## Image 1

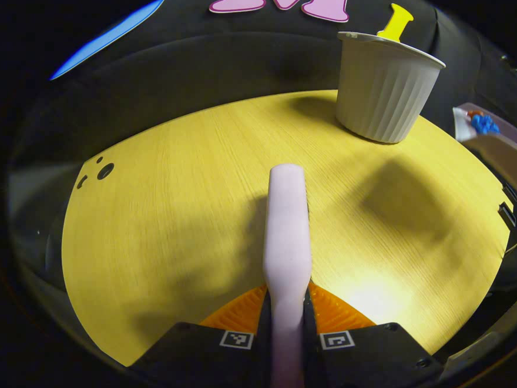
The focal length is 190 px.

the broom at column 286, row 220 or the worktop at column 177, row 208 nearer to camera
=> the broom
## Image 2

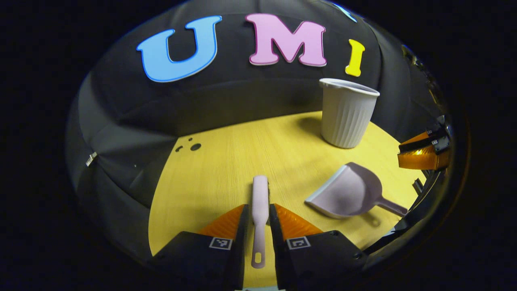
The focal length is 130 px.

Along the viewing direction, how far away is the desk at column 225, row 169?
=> 0.395 metres
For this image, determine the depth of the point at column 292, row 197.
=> 0.294 metres
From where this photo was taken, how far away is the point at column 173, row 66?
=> 0.282 metres
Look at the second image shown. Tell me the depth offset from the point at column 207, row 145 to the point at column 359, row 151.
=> -0.136 metres
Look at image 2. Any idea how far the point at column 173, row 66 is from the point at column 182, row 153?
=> 0.403 metres
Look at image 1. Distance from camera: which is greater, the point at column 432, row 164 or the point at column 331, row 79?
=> the point at column 331, row 79
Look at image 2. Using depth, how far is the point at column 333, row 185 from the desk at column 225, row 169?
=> 0.323 metres
